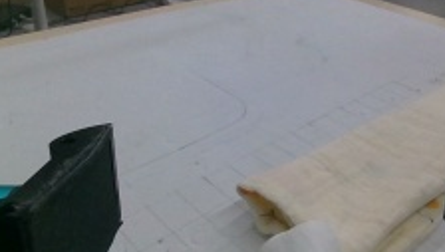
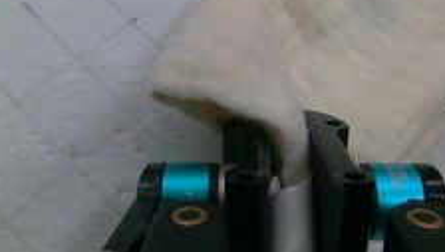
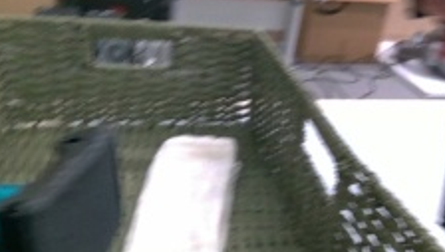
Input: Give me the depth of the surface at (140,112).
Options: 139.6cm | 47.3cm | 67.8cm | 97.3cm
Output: 47.3cm
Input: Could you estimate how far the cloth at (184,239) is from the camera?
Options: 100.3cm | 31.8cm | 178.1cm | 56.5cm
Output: 31.8cm
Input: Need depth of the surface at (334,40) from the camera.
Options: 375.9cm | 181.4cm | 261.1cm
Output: 261.1cm
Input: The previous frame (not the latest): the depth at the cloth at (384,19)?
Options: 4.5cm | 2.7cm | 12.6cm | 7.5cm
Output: 12.6cm
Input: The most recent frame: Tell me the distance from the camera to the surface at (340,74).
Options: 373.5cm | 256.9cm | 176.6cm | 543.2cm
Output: 256.9cm
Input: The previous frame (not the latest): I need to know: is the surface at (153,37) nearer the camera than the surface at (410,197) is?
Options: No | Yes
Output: No
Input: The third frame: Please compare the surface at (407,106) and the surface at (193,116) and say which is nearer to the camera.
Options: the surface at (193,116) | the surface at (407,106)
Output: the surface at (193,116)
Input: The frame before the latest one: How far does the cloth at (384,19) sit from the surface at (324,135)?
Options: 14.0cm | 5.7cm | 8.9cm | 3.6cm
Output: 5.7cm
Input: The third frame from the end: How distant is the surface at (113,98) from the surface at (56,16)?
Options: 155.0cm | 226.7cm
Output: 226.7cm
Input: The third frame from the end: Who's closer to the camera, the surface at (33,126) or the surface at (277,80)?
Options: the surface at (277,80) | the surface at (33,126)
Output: the surface at (33,126)
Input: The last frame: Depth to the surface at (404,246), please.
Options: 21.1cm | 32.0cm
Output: 21.1cm
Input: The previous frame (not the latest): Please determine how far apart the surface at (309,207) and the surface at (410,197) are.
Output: 2.0cm
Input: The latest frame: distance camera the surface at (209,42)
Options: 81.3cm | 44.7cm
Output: 44.7cm
